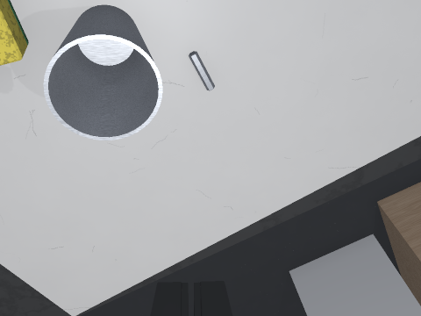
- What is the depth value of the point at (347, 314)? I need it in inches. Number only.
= 63.6
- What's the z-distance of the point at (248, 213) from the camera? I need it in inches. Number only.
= 21.9
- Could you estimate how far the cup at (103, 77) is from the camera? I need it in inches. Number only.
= 15.6
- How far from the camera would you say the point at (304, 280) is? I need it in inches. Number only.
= 70.5
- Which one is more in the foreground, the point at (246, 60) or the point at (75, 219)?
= point at (246, 60)
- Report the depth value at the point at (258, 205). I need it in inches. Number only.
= 21.7
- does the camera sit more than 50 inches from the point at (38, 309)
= No.
